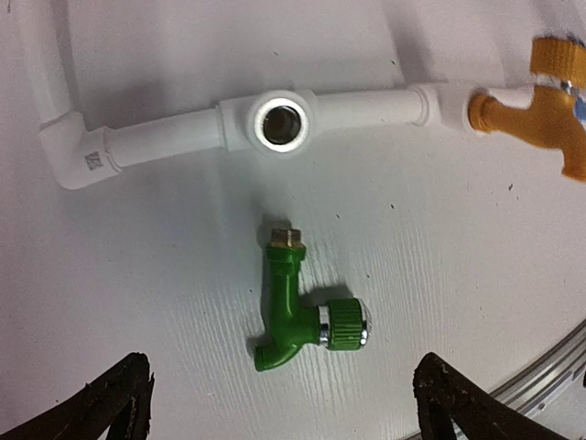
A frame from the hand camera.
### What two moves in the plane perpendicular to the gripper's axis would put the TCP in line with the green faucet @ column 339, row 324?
right: 3.5 cm, down: 6.4 cm

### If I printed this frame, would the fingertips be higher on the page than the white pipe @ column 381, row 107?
no

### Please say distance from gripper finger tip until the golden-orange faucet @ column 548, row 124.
18.5 cm

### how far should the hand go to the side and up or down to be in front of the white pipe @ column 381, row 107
right: 6.8 cm, up: 6.7 cm

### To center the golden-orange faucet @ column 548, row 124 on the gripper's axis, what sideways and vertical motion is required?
right: 14.9 cm, up: 7.8 cm

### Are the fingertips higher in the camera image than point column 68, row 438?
yes

